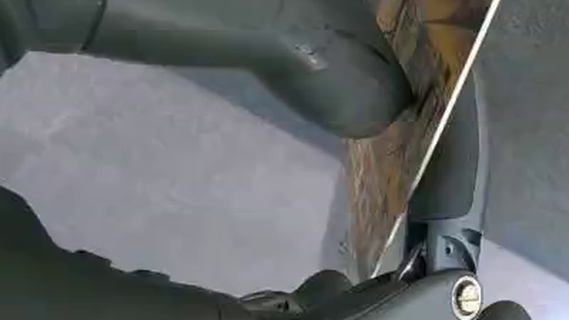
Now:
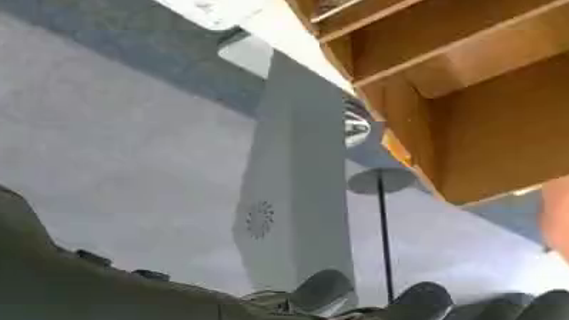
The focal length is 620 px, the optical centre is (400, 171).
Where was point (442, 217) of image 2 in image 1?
[509, 272]
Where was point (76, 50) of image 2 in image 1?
[150, 68]
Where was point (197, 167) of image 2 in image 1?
[259, 209]
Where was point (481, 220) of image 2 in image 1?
[549, 276]
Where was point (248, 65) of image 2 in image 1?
hidden
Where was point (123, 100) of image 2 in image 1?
[192, 128]
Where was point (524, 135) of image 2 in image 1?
out of view
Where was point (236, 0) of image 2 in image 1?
out of view
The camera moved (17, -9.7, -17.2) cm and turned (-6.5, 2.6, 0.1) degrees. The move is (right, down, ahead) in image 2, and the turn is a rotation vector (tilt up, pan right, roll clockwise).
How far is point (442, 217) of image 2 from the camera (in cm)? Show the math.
Same point in image 1: (509, 272)
Lens distortion: small
Without the rotation = (509, 272) rotated by (6.5, -2.6, -0.1) degrees = (479, 200)
Parallax in x = 479 − 442 = 37 px
Pixels from centre = 479 − 400 = 79 px
Depth = (focal length × move right − pixels from centre × move ahead) ÷ parallax = (620 × 17 − 79 × (-17.2)) ÷ 37 = (10540 − (-1358.8)) ÷ 37 = 11898.8 ÷ 37 = 321.6 cm
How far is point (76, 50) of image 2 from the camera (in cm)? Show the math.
Same point in image 1: (150, 68)
Lens distortion: small
Without the rotation = (150, 68) rotated by (6.5, -2.6, -0.1) degrees = (109, -8)
Parallax in y = -8 − 50 = -58 px
Pixels from centre = -8 − 171 = -179 px
Depth = (focal length × move down − pixels from centre × move ahead) ÷ parallax = (620 × (-9.7) − (-179) × (-17.2)) ÷ (-58) = (-6014 − 3078.8) ÷ (-58) = -9092.8 ÷ (-58) = 156.8 cm
